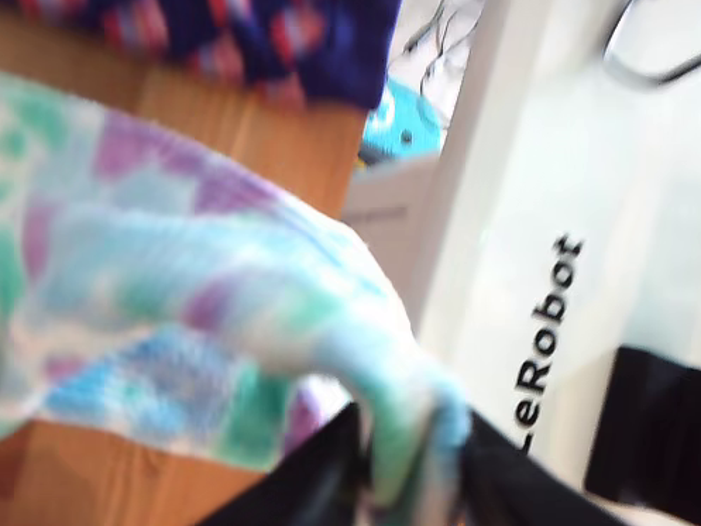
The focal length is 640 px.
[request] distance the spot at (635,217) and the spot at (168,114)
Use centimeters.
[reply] Roughly 24.2 centimeters.
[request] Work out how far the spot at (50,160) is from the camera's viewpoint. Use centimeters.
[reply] Roughly 17.8 centimeters.
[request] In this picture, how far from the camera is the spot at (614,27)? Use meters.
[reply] Roughly 0.322 meters.
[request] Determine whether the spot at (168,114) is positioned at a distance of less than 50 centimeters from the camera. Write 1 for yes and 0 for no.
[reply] 1
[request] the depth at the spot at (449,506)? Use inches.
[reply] Roughly 4.2 inches.
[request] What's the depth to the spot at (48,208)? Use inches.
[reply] Roughly 6.7 inches.
